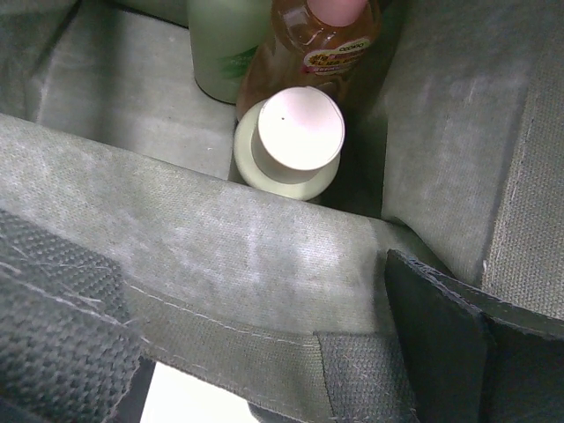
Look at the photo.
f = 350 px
Operator: What's the depth of pixel (120,94) in this frame, in inches?
Robot: It's about 12.3in away.
Operator: Between pixel (366,320) and pixel (22,93), which is nearer the lens?
Robot: Pixel (366,320) is the nearer one.
Operator: Please compute the straight-line distance between pixel (545,44) and pixel (57,189). Measure in inches.
Robot: Best guess: 6.5in.
Operator: Next: pixel (526,223) or pixel (388,246), which is closer to the camera?
Robot: Pixel (526,223), I think.
Operator: What is the depth value of pixel (57,189), in inches?
Robot: Looks like 4.2in.
Operator: Say the depth of pixel (545,44). Measure in inches.
Robot: Looks like 4.5in.
Operator: I'm wondering how far pixel (22,93) is from pixel (526,223). Measure in inches.
Robot: Best guess: 13.7in.
